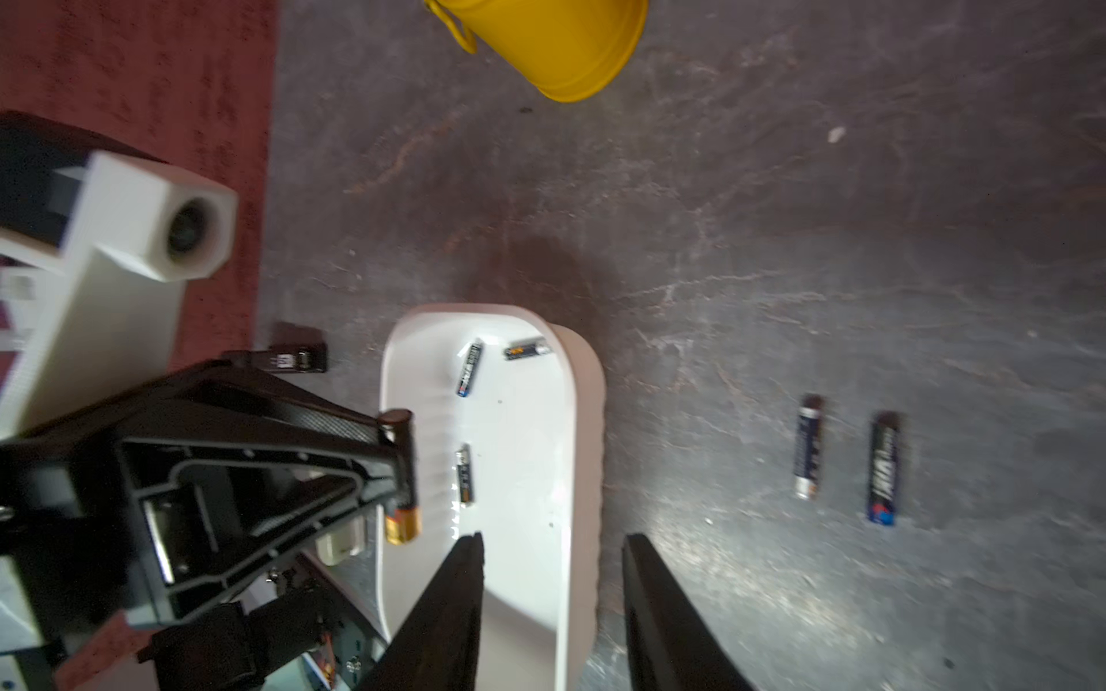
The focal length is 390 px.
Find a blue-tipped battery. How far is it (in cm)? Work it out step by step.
Pixel: (478, 346)
Endpoints: (461, 396), (477, 339)
Size in the image = sqrt((477 - 461)^2 + (396 - 339)^2) = 59 px
Real size: about 4.5 cm
Distance = focal length * real size / size in the image = 390 * 4.5 / 59 = 29.7 cm
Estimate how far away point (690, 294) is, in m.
0.230
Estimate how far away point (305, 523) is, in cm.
13.8
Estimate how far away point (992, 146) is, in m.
0.163
